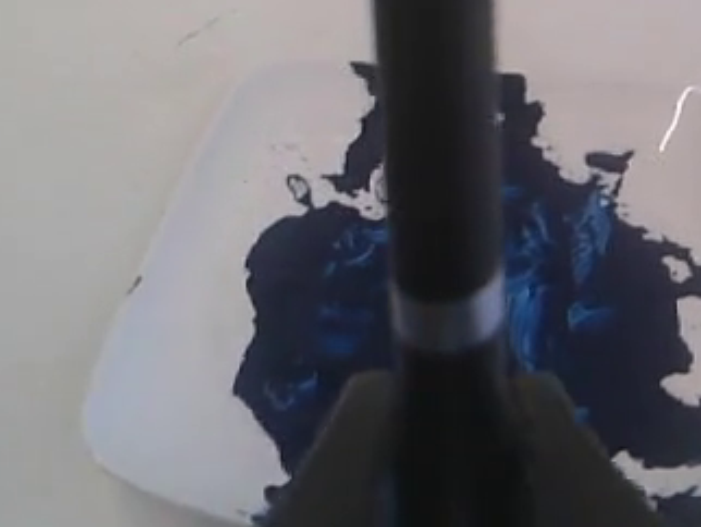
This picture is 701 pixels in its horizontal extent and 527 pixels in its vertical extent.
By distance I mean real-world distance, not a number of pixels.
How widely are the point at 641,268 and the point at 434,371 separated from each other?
0.36 metres

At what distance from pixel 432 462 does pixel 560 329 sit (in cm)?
32.7

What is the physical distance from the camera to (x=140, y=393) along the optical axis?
40.5cm

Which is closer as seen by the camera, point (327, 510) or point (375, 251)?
point (327, 510)

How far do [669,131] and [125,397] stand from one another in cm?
26.2

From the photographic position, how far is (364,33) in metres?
0.57

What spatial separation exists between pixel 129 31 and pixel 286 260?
0.20m

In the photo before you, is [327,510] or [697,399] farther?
[697,399]

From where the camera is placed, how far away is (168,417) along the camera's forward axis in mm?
396

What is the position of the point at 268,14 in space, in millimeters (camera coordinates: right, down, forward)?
(-45, -137, 586)

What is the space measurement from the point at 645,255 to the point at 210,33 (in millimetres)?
269

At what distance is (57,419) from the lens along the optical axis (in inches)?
16.16

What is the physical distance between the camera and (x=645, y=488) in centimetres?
36.0

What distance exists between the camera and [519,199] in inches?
18.34

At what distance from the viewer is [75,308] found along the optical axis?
0.45 metres

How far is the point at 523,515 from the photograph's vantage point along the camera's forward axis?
0.10 meters

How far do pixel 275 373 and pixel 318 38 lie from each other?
0.22 m

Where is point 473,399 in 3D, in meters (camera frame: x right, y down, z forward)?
(0.011, 0.012, 0.092)

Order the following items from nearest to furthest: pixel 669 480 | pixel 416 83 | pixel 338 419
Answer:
pixel 416 83 < pixel 338 419 < pixel 669 480

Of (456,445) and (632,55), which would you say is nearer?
(456,445)

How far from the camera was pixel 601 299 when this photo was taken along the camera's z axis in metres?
0.42

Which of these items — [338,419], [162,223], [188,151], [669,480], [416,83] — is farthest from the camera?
[188,151]

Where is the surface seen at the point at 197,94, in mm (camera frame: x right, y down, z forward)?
(-77, -84, 539)
